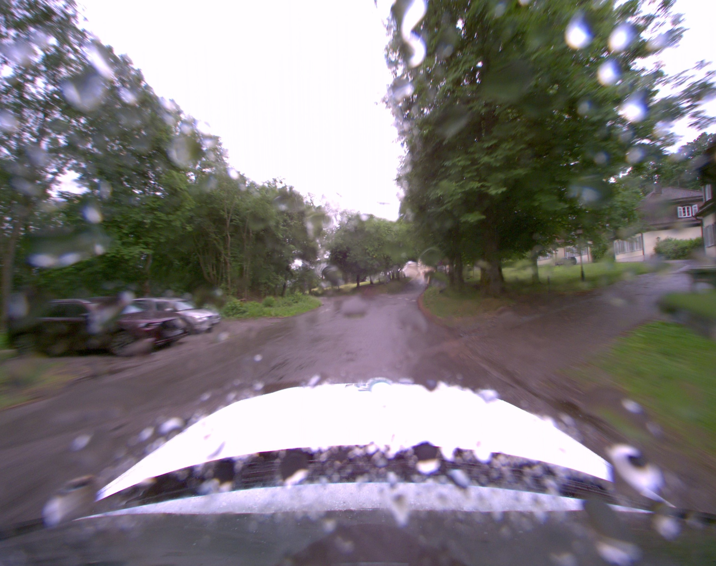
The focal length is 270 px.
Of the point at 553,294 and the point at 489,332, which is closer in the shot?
the point at 489,332

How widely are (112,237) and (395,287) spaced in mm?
41755

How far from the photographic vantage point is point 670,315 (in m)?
6.30

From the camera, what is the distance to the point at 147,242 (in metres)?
19.3

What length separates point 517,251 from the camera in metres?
30.3

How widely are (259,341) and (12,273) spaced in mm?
20982

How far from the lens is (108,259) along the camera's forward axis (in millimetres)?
18154

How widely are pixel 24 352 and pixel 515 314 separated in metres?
15.5

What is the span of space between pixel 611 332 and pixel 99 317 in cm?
1340

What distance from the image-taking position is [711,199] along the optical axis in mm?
8918

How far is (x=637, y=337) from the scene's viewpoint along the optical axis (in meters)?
5.16

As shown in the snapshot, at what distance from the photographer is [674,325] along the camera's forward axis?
5388 mm

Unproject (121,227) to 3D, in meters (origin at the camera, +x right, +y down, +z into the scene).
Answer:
(-16.80, -3.73, 18.65)

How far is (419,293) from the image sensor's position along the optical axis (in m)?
35.9

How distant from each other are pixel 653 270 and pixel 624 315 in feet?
40.9

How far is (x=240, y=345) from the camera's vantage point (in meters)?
8.22

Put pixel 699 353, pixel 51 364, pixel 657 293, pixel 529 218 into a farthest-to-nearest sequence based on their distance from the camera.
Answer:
pixel 529 218
pixel 657 293
pixel 51 364
pixel 699 353

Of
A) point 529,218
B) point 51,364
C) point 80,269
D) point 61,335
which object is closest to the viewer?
point 51,364

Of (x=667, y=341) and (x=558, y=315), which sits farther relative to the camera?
(x=558, y=315)

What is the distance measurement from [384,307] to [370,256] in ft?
103

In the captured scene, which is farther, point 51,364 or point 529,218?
point 529,218

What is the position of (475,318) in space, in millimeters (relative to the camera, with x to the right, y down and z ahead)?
(4116, 1338, 9835)

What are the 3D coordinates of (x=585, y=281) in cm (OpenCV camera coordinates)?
(1283, 1, 1545)
